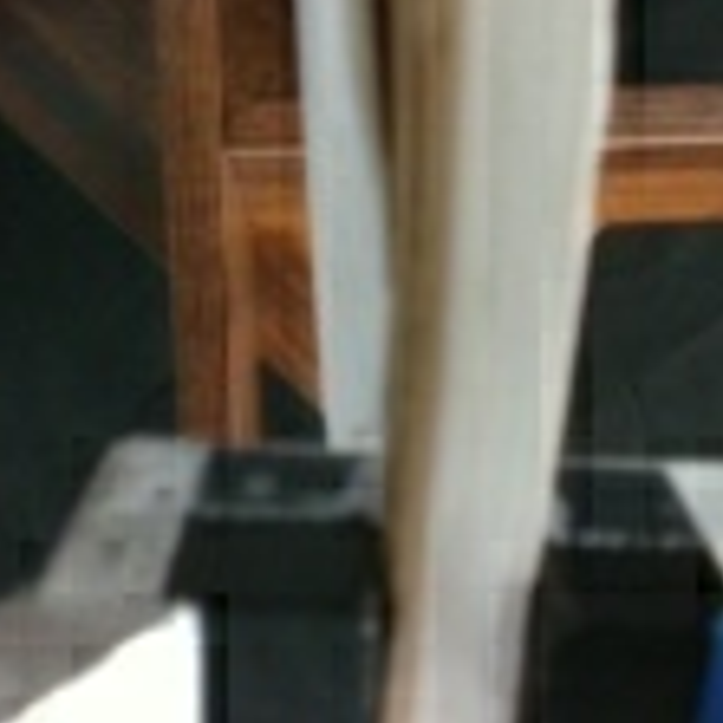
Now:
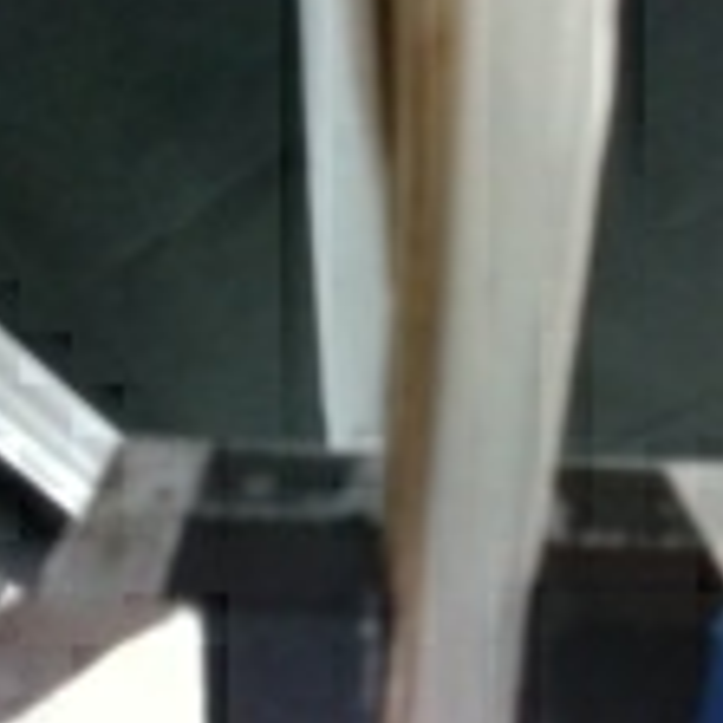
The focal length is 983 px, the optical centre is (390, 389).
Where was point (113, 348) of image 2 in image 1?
out of view
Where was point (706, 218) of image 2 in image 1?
out of view
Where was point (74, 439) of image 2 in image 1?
out of view
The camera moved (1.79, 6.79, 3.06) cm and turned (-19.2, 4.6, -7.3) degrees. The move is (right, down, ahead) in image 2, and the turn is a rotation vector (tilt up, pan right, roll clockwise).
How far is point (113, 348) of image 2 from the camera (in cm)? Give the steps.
Same point in image 1: out of view, so can't triangulate
Depth ≈ 80.0 cm
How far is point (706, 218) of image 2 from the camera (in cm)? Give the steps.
Same point in image 1: out of view, so can't triangulate
Depth ≈ 63.8 cm
